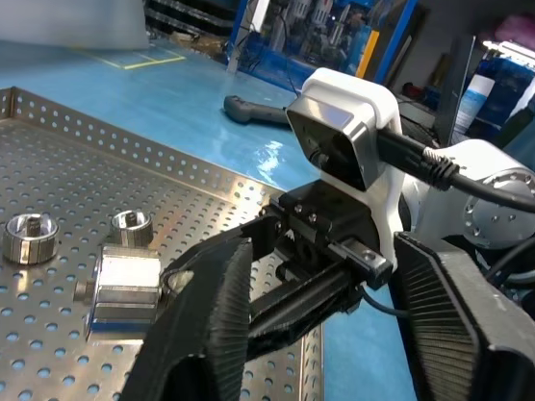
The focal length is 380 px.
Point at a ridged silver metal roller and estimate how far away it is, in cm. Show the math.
Position in the image: (31, 234)
Endpoints: (30, 213), (30, 263)
Size in pixels = 263 − 213 = 50 px
True size ≈ 3.9 cm
Depth = focal length × true size ÷ size in pixels = 380 × 3.9 ÷ 50 = 29.6 cm
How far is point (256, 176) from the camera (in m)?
0.597
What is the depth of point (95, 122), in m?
0.469
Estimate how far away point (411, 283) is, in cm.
9.4
